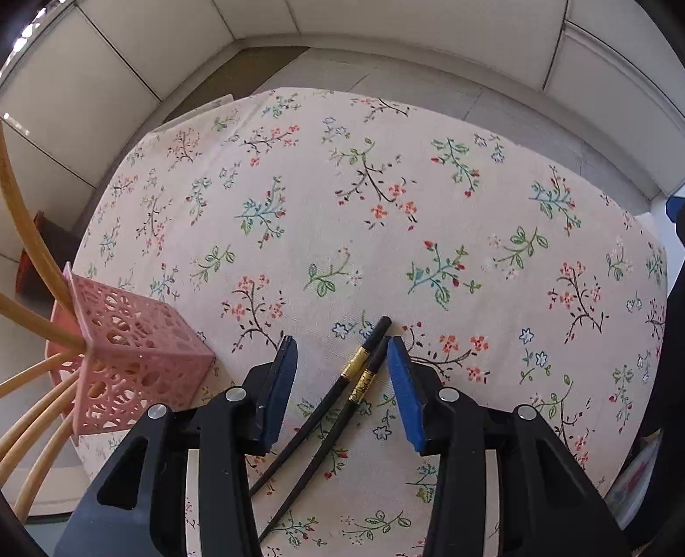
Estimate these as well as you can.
The point at (387, 72) — depth? No need to be exact. Write numbers in words. fifty-seven centimetres
Give the range difference of the point at (540, 113) relative to the point at (185, 227). No need to be exact. Write numbers in words. twenty-four centimetres
What depth would a depth sensor at the camera report for the point at (558, 323)? No need to be exact. Write numbers in words. thirteen centimetres
In terms of distance from the camera, does the point at (424, 107) exceed the point at (186, 423)? Return a boolean. true
